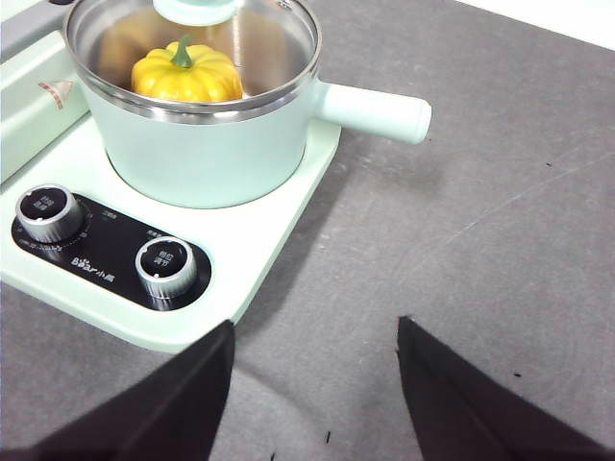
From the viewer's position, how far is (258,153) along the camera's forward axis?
281 millimetres

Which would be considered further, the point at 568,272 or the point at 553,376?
the point at 568,272

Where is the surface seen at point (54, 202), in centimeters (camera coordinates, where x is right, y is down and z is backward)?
(-16.2, -1.7, -27.0)

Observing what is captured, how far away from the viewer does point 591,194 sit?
0.44 m

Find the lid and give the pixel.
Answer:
[264, 43]

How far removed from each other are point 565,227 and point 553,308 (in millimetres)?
96

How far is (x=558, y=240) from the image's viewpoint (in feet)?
1.32

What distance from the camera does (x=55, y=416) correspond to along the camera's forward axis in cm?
27.0

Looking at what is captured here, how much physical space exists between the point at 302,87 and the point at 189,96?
0.284ft

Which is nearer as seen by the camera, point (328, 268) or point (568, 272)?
point (328, 268)

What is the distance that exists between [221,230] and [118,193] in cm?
7.8

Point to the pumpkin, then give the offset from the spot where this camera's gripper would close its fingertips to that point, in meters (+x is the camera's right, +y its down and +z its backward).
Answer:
(187,75), offset (-0.092, -0.139, -0.187)

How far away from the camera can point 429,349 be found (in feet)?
0.33

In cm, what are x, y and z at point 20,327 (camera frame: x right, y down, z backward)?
(-20.2, 6.8, -29.8)

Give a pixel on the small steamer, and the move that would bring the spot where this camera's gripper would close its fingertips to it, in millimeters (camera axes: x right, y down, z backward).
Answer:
(210, 154), offset (-65, -76, -142)

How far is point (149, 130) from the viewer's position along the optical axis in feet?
0.82

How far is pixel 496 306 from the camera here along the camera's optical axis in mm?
355

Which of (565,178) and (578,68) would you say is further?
(578,68)

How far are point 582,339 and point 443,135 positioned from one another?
0.24 m

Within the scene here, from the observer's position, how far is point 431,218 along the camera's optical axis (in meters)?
0.40
